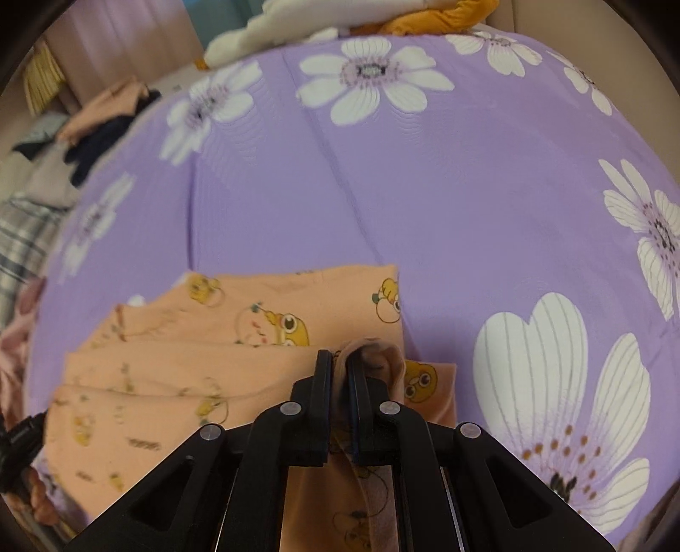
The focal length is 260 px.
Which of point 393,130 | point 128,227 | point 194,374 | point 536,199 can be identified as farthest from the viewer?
point 128,227

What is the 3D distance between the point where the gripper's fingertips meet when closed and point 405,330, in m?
0.04

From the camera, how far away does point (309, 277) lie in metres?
0.16

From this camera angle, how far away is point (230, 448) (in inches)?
2.50

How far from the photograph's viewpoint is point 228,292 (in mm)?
167

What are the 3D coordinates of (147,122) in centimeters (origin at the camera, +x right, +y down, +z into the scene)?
(-43.3, -38.5, 37.9)

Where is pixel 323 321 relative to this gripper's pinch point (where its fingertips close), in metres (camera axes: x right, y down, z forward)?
(-0.010, -0.021, 0.015)

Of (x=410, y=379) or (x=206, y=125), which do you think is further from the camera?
(x=206, y=125)

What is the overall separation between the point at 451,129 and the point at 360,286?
21.1 cm

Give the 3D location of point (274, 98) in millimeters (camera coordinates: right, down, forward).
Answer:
(-94, -283, 300)

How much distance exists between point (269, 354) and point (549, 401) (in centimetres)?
16.4

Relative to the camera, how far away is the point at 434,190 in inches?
7.36

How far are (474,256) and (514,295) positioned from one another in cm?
3.7

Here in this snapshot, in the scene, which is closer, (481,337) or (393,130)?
(481,337)

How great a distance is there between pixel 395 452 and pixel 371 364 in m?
0.05

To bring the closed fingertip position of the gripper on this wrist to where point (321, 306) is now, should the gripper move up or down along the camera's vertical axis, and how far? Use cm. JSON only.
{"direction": "up", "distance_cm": 2.8}

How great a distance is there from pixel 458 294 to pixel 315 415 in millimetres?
112

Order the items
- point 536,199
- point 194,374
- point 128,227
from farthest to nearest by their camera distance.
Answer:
point 128,227, point 536,199, point 194,374

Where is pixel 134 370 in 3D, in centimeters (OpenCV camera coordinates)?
(-15.8, 6.1, 15.1)

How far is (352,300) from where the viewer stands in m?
0.14

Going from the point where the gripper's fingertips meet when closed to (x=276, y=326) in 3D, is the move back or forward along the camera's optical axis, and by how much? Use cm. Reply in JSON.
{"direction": "forward", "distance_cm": 2.0}

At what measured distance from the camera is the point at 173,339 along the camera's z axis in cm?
16.0

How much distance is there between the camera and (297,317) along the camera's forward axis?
5.85 inches

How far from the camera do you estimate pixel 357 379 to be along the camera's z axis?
92mm

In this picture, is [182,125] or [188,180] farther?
[182,125]

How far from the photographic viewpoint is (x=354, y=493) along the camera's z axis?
8.9 centimetres

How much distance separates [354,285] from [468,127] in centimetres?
22.9
